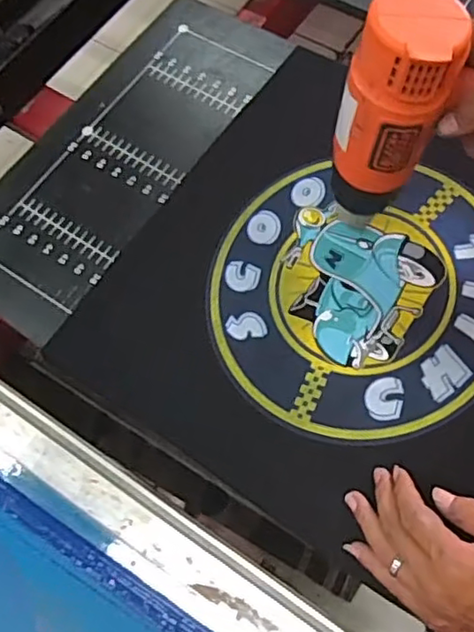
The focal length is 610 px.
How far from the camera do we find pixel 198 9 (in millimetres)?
692

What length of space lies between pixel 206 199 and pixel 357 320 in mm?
200

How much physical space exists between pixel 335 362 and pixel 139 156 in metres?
0.29

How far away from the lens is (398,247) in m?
0.53

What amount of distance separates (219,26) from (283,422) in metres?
0.45

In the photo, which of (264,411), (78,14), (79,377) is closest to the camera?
(264,411)

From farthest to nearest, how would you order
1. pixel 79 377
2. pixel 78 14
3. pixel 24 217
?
pixel 78 14
pixel 24 217
pixel 79 377

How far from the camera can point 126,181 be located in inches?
24.44

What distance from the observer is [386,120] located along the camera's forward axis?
1.206 ft

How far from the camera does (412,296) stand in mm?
514

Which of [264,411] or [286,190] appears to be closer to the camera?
[264,411]

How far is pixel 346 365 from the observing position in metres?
0.50

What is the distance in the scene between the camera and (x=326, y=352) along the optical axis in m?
0.51

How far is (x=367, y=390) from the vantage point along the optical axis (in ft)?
1.61

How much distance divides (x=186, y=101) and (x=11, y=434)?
37.0 centimetres

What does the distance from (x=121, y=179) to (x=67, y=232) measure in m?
0.07

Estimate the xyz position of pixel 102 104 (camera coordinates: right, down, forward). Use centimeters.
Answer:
(-13.7, -22.6, 66.7)

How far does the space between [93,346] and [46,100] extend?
312 mm

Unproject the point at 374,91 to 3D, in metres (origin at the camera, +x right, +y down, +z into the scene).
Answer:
(0.084, -0.136, 0.355)

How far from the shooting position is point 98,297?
0.58 metres

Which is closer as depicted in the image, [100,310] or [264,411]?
[264,411]

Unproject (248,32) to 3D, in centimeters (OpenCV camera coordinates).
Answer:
(1.6, -31.7, 67.1)

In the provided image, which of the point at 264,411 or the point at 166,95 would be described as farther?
the point at 166,95
